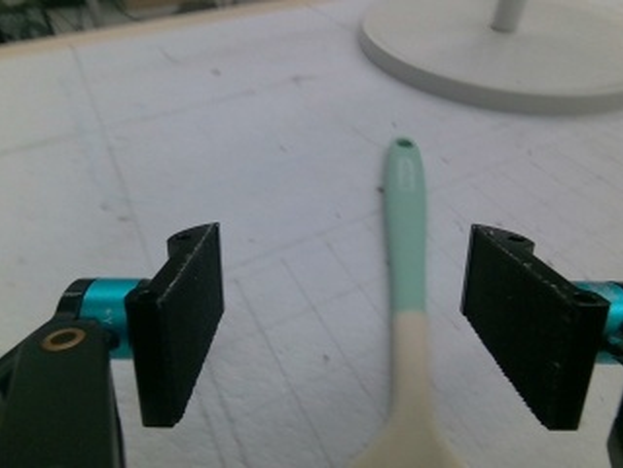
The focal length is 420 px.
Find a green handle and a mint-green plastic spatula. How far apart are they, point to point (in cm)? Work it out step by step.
Green handle: at (405, 192), depth ~ 19.1 cm
Mint-green plastic spatula: at (407, 445), depth ~ 11.5 cm
Offset in the image plane ~ 7.9 cm
Depth offset = 19.1 - 11.5 = 7.6 cm
Straight-line distance = sqrt(offset in the image plane**2 + depth offset**2) = sqrt(7.9**2 + 7.6**2) = 11.0 cm
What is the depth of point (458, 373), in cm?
13.2
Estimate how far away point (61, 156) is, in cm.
21.3
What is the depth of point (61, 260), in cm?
16.5
